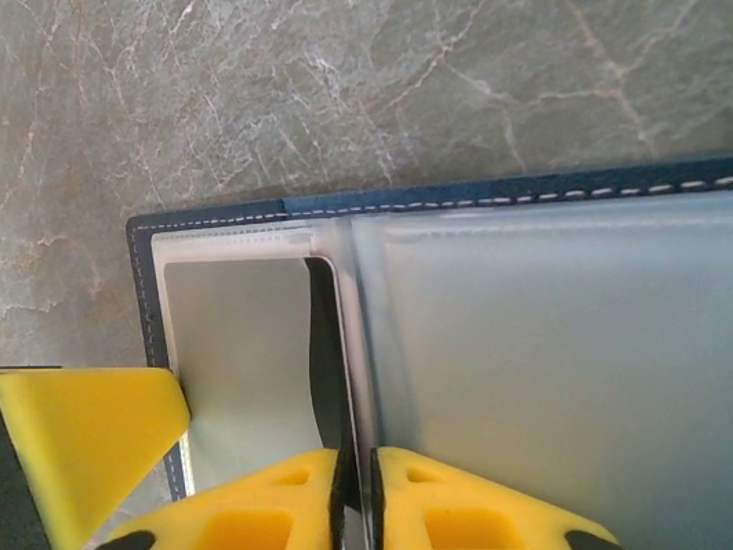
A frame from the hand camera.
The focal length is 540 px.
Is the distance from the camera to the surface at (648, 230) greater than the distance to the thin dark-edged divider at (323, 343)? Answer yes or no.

no

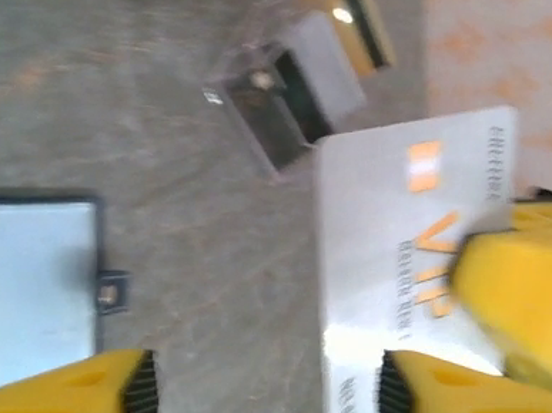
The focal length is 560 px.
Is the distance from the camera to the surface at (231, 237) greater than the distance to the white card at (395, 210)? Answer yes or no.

yes

